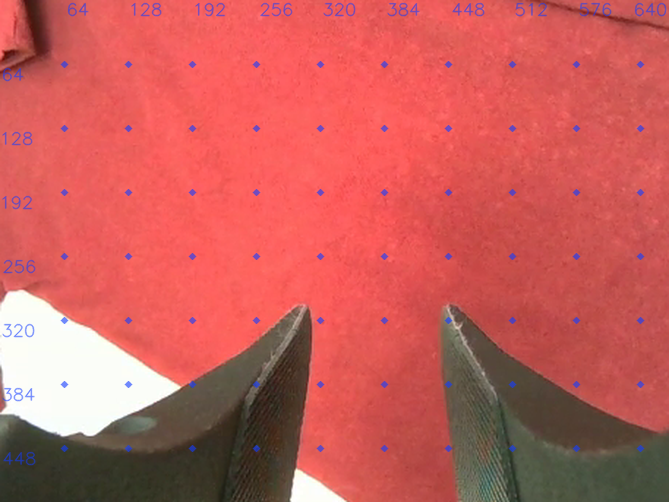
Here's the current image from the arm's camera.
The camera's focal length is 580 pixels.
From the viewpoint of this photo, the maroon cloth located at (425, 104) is 21.8 centimeters away.
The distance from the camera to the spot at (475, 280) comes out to 21.6 centimeters.
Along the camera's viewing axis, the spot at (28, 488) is 3.9 centimeters out.
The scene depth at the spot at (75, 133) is 30.4 centimeters.
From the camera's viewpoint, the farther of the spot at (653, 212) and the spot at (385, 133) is the spot at (385, 133).
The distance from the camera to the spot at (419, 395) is 23.1 centimeters.
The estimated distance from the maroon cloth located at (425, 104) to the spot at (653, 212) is 9.1 centimeters.
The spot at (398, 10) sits 21.9 centimeters from the camera.
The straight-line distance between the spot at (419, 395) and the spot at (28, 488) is 20.5 centimeters.
